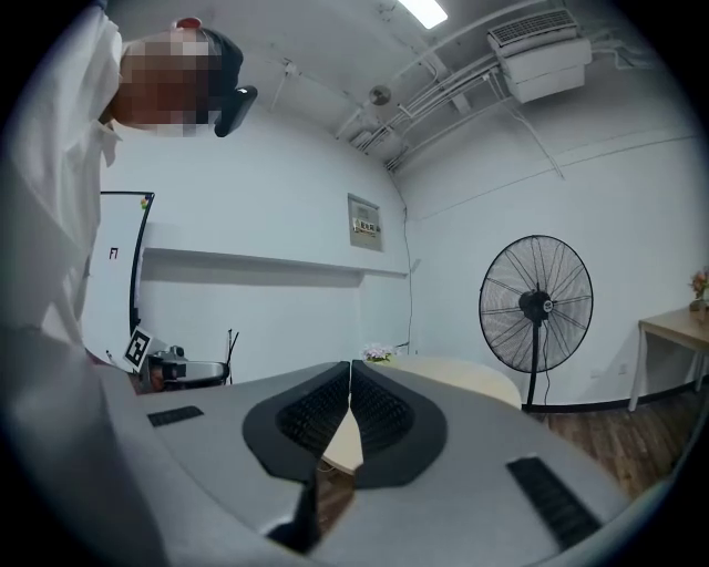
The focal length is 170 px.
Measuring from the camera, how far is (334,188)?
4.725ft

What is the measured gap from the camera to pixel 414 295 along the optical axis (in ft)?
6.437

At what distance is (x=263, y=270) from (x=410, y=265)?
1.648 m

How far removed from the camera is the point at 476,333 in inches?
54.59

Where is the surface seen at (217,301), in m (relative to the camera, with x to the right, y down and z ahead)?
(-0.860, 0.139, 0.878)

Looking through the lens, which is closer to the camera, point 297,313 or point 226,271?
point 226,271

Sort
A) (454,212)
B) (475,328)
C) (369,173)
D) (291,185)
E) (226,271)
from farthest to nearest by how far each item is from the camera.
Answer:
1. (369,173)
2. (454,212)
3. (475,328)
4. (291,185)
5. (226,271)

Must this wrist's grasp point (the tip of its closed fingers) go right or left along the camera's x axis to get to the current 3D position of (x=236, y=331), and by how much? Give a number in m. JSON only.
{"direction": "left", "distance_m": 0.750}

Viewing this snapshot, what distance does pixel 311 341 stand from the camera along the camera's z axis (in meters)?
1.239

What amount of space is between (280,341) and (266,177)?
1199mm

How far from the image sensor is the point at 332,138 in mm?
1559

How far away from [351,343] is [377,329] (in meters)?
0.292

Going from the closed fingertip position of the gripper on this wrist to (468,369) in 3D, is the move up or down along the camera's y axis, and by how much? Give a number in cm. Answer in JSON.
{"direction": "down", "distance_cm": 44.2}

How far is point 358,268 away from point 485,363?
1543 mm

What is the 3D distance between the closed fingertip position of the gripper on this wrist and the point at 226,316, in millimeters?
1143

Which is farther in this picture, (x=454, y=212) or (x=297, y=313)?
(x=454, y=212)

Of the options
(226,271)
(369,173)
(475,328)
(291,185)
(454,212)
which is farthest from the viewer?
(369,173)

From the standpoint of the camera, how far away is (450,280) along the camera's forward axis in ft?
5.407

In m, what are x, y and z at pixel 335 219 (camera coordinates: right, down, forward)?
(-0.168, -0.515, 1.389)

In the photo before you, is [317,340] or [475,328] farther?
[475,328]

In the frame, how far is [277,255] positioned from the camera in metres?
1.034

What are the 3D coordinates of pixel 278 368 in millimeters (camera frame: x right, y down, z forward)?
(-536, 625, 1044)

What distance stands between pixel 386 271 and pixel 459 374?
3.851 ft

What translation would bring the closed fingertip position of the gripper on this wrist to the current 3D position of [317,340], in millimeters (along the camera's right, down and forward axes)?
(-289, 431, 1165)

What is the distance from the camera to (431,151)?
5.796 feet

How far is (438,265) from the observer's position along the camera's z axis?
5.794 ft

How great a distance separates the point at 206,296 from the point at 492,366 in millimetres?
2359
